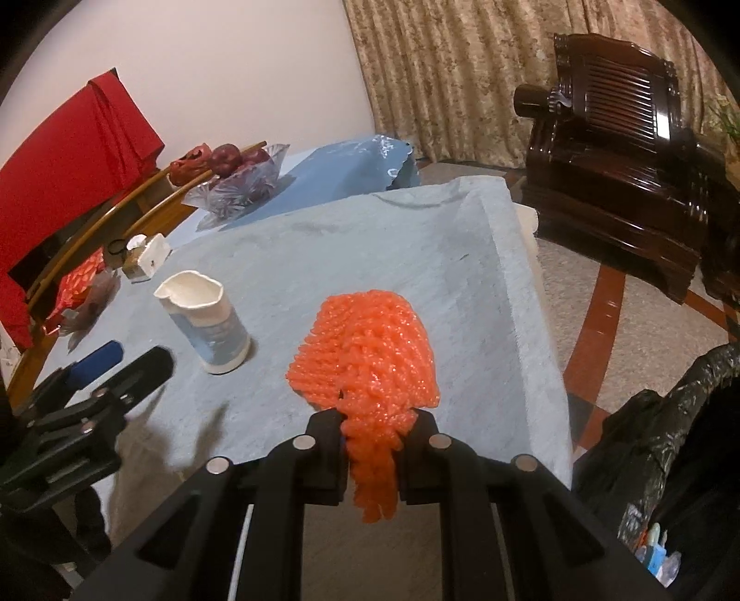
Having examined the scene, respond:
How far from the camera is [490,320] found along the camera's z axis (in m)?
0.154

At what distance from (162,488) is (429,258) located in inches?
11.29

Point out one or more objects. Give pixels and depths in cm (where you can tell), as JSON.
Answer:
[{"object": "black bag", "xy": [657, 444]}, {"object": "cloth", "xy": [370, 241], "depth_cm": 26.9}, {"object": "cup", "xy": [206, 324], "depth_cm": 16.6}, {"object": "net", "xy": [368, 356]}]

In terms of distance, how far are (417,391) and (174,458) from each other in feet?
0.634

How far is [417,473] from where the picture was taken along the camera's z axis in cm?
6.7

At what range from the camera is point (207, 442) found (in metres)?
0.163

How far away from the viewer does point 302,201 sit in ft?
1.499

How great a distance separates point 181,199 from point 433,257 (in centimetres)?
126.0

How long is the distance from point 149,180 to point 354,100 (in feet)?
5.627

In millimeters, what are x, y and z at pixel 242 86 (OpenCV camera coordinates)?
(-790, -1419, 1196)

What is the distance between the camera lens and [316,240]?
11.62 inches

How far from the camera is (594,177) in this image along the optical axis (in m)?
0.650

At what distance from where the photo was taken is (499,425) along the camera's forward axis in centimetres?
11.5

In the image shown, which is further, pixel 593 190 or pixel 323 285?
pixel 593 190

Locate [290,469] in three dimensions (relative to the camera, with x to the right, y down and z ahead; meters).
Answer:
(-0.020, 0.040, 0.064)

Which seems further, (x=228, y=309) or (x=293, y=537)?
(x=228, y=309)

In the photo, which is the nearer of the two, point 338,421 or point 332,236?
point 338,421

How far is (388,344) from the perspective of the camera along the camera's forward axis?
104 millimetres
